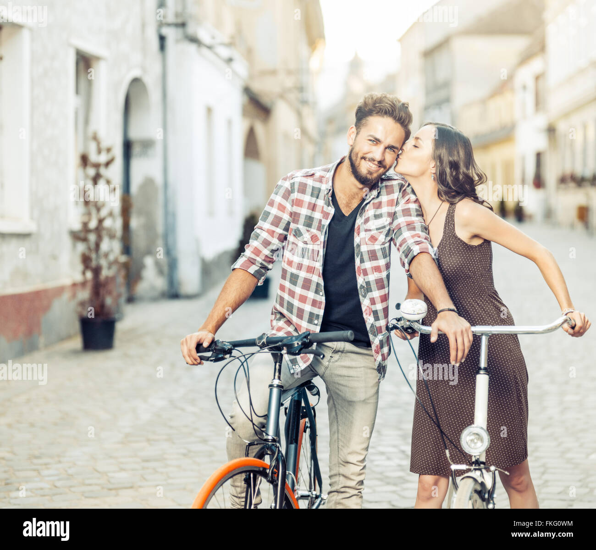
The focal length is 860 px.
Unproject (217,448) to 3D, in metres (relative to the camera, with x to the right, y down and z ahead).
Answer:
(-0.52, 1.13, 5.58)

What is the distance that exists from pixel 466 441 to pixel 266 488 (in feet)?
2.25

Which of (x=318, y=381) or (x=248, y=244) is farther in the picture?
(x=318, y=381)

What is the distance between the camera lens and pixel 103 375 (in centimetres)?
802

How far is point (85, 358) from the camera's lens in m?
8.89

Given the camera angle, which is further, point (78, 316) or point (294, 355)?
point (78, 316)

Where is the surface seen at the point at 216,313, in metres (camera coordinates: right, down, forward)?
(-0.29, 0.14, 3.06)

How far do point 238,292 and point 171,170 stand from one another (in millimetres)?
11714

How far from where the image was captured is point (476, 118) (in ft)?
183

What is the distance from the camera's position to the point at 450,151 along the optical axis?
3207 millimetres

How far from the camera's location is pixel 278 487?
2.82 m

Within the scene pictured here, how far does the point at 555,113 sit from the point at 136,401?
32363 mm

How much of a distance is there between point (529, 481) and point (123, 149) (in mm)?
12138

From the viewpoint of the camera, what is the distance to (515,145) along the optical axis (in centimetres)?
4666

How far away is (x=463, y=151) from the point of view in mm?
3215

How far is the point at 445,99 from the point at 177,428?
5578cm

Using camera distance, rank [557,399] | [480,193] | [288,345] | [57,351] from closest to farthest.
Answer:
[288,345]
[480,193]
[557,399]
[57,351]

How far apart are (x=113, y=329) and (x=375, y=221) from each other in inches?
263

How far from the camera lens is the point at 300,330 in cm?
318

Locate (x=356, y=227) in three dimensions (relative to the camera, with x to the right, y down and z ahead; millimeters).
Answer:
(216, -176, 3168)

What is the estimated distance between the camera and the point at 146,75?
44.8ft

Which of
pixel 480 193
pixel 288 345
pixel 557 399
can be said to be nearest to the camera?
pixel 288 345

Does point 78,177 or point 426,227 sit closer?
point 426,227
